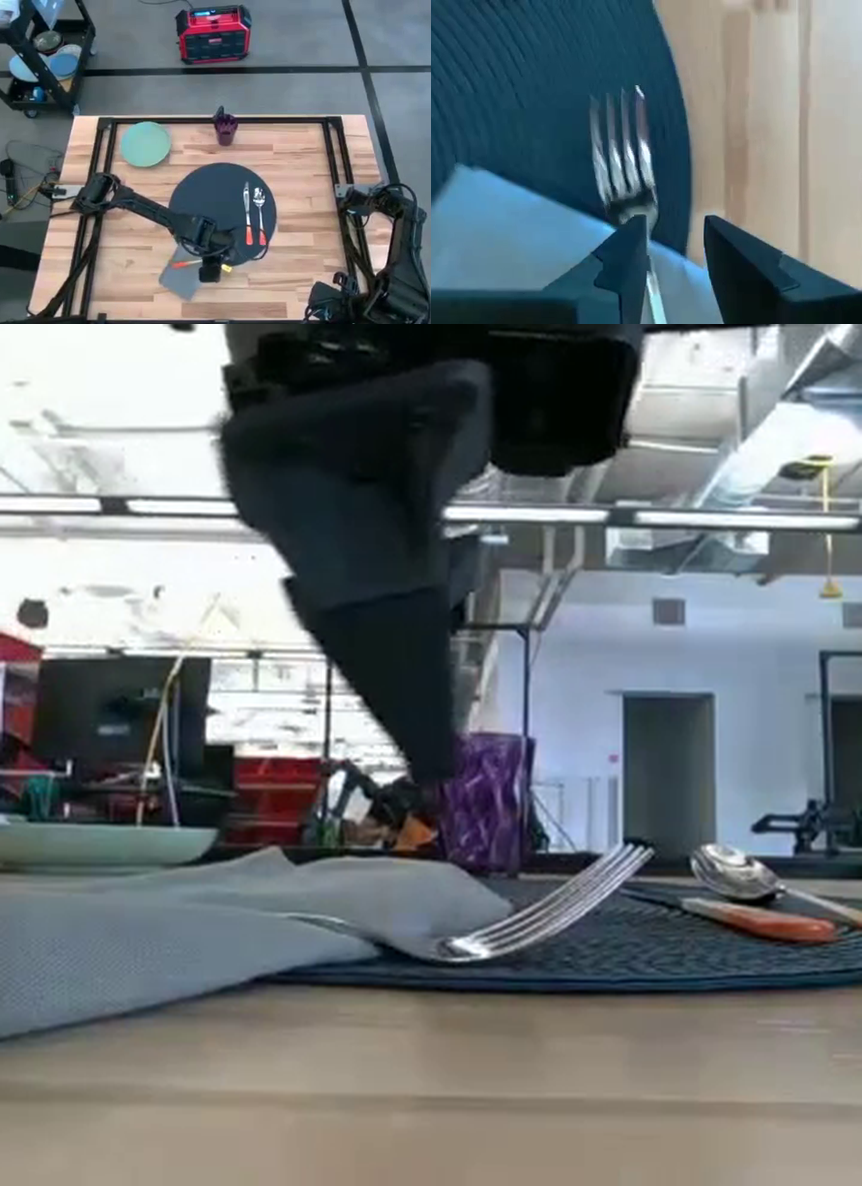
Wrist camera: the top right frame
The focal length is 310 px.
Operator: Would moving the gripper 3 cm in its pointing direction leave it still before the fork at (623,159)? (yes/no)
Robot: yes
Operator: Relative to my fingertips, how far to the side is the fork at (623,159)? (Unit: centimeters)
Robot: 2.4 cm to the left to line up with the fork at (623,159).
